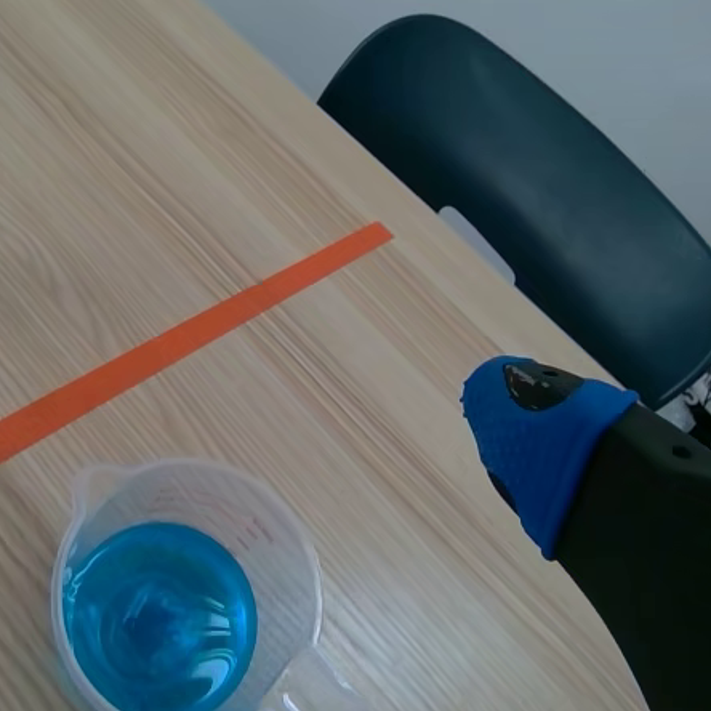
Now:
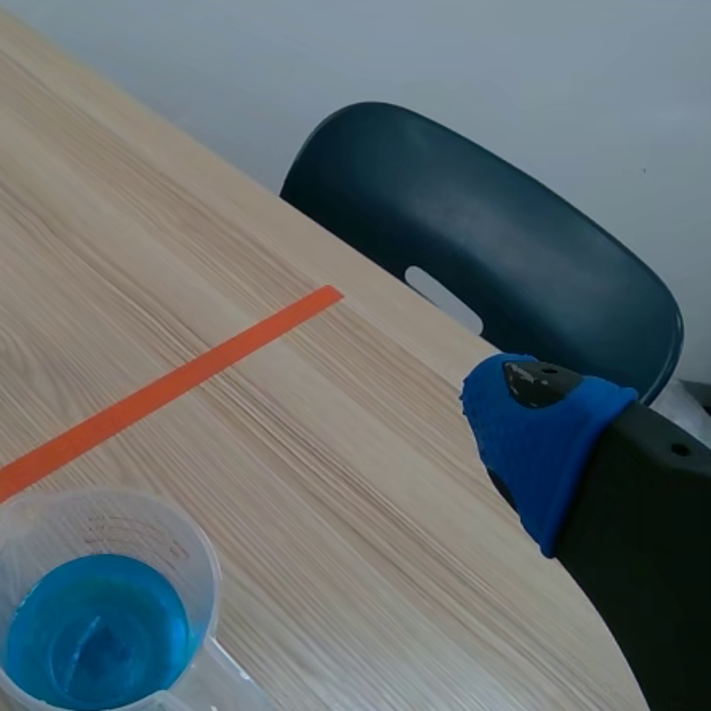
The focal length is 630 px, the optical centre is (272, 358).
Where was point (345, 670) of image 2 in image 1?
[397, 650]
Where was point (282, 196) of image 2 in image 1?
[322, 104]
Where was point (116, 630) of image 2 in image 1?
[170, 602]
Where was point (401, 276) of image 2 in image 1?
[440, 216]
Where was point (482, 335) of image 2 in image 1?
[517, 286]
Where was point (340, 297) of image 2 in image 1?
[390, 237]
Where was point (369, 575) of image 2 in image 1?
[420, 550]
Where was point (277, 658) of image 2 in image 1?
[331, 636]
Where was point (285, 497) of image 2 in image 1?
[336, 458]
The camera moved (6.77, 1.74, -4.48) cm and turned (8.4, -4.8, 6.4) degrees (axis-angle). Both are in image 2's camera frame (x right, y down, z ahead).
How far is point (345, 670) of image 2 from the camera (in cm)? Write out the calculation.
Match in image 1: (397, 650)
Lens distortion: small
Without the rotation = (397, 650) rotated by (-8.4, 4.8, -6.4) degrees = (507, 759)
Shift in x = 507 − 345 = 162 px
Pixels from centre = 507 − 272 = 235 px
Depth = (focal length × move right − pixels from centre × move ahead) / shift = (630 × 6.77 − 235 × (-4.48)) / 162 = (4265.1 − (-1052.8)) / 162 = 5317.9 / 162 = 32.8 cm
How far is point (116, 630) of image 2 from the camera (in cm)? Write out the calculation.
Match in image 1: (170, 602)
Lens distortion: small
Without the rotation = (170, 602) rotated by (-8.4, 4.8, -6.4) degrees = (253, 720)
Shift in x = 253 − 116 = 137 px
Pixels from centre = 253 − 272 = -19 px
Depth = (focal length × move right − pixels from centre × move ahead) / shift = (630 × 6.77 − (-19) × (-4.48)) / 137 = (4265.1 − 85.12) / 137 = 4179.98 / 137 = 30.5 cm
